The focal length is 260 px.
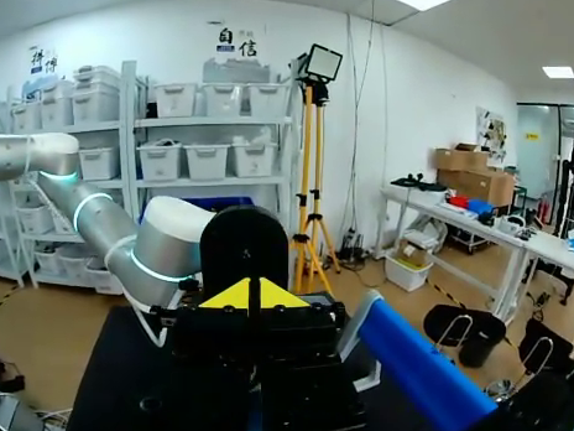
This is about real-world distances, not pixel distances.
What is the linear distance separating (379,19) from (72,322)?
4.057 m

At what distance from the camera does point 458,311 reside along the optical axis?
92.1 centimetres

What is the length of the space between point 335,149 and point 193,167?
1459 mm

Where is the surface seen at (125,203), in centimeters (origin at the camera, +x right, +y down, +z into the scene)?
(-112.4, -6.0, 157.9)

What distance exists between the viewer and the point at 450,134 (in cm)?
300.1

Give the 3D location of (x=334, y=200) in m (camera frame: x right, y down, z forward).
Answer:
(0.489, -0.153, 2.645)

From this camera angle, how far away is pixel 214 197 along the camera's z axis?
227.5 centimetres

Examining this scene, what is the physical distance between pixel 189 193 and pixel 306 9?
2.161 meters

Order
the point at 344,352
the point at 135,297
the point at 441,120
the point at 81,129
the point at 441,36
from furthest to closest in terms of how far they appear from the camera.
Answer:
the point at 441,120
the point at 441,36
the point at 81,129
the point at 344,352
the point at 135,297

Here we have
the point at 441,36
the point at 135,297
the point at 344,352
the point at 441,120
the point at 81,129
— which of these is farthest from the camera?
the point at 441,120

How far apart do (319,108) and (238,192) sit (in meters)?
1.035

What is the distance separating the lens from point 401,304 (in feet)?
6.349

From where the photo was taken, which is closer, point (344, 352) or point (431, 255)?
point (344, 352)

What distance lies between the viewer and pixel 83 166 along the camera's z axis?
1.431 m

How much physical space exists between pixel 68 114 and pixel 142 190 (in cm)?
88.4

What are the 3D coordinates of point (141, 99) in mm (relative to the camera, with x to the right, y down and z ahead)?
(-1084, -858, 1600)

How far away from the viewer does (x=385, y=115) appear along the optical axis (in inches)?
101.77

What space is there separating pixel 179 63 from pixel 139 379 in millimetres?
2282

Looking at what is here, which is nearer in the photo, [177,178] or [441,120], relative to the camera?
[177,178]

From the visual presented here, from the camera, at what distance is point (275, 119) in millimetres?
1701

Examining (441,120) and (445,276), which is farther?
(441,120)

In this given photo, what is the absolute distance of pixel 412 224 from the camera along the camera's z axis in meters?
3.090

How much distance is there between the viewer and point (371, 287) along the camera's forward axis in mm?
2203
